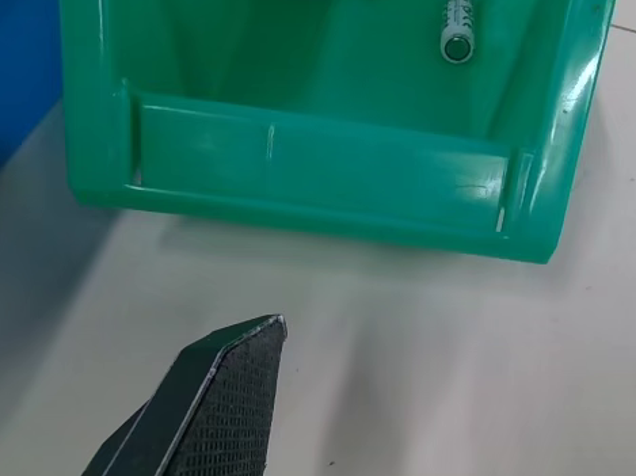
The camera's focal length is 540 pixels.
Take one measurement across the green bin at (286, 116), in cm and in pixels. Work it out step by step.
Real span ≈ 12.5 cm
Opposite edges: (65, 116), (586, 116)
Span in pixels = 586 - 65 = 521 px
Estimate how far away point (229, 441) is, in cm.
7.3
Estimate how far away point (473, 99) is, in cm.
20.0
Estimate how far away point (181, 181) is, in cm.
13.0
